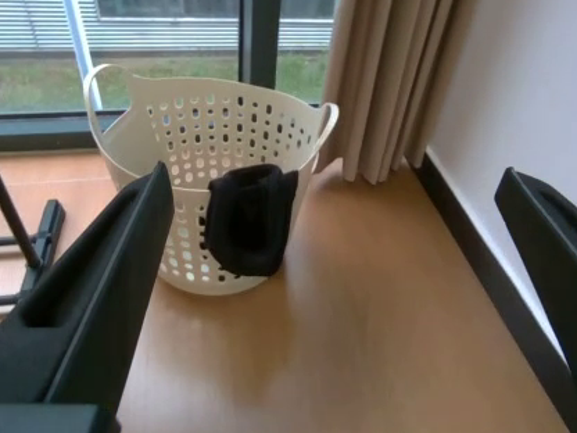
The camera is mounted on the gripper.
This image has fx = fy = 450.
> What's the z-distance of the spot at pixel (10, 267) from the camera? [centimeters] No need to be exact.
94
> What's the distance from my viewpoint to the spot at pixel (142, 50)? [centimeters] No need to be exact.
131
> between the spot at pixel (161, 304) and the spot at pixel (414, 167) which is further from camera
spot at pixel (414, 167)
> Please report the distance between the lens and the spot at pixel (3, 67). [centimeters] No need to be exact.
123
